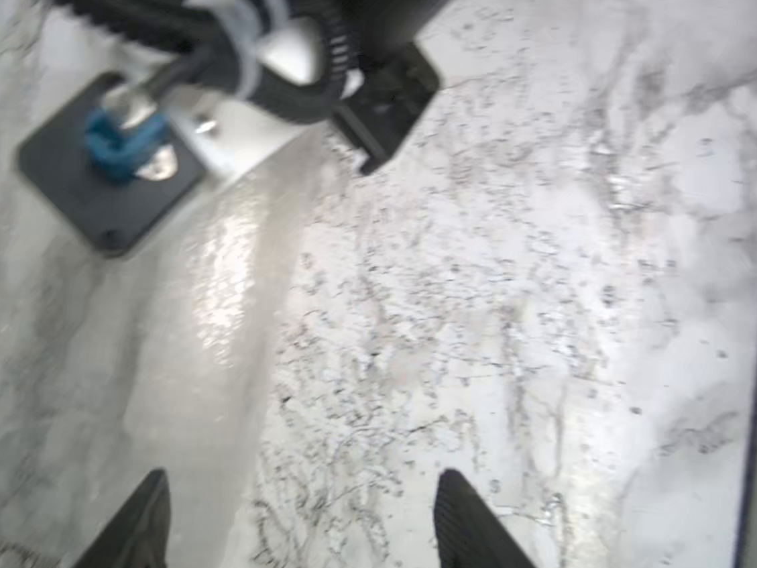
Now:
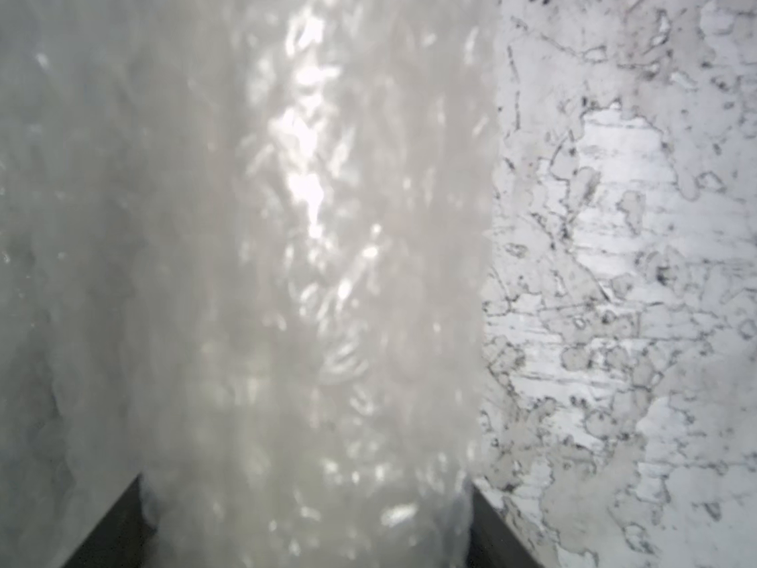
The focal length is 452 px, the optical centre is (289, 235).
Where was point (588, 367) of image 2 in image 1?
[417, 304]
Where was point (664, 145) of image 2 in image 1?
[462, 213]
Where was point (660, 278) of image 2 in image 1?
[454, 269]
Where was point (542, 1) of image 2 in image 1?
[419, 145]
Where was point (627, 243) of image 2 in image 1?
[441, 252]
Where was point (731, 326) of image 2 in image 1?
[483, 297]
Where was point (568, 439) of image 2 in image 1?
[403, 336]
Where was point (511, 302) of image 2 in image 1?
[387, 268]
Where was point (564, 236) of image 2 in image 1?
[414, 243]
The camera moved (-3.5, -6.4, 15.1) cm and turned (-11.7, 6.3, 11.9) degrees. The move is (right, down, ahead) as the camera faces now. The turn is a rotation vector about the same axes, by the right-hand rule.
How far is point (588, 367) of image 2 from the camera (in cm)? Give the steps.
Match in image 1: (417, 304)
Lens distortion: small, but non-square pixels can throw off triangulation
Depth: about 12.1 cm
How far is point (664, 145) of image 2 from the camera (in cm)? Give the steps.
Match in image 1: (462, 213)
Lens distortion: small
With the camera's turn undone = (462, 213) rotated by (11.7, -6.3, -11.9) degrees = (395, 90)
Parallax in x = 395 - 664 = -269 px
Pixels from centre = 395 - 289 = 106 px
Depth = (focal length * move right - pixels from centre * move ahead) / parallax = (452 * (-3.5) - 106 * 15.1) / (-269) = (-1582 - 1600.6) / (-269) = -3182.6 / (-269) = 11.8 cm
